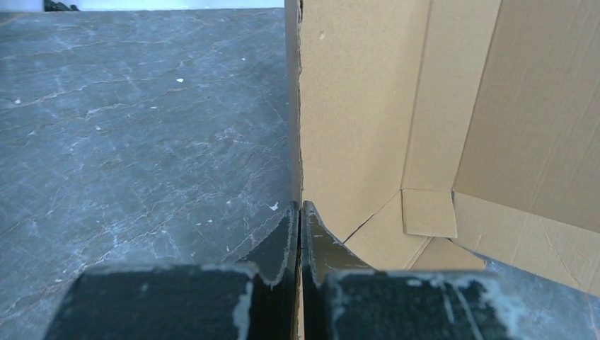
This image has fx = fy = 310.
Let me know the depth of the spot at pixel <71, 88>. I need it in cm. 32.8
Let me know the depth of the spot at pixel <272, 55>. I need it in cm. 45.4
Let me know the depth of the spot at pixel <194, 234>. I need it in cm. 27.8
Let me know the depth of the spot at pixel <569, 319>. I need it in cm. 33.6
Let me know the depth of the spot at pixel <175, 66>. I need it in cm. 38.8
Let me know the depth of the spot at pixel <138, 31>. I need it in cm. 40.5
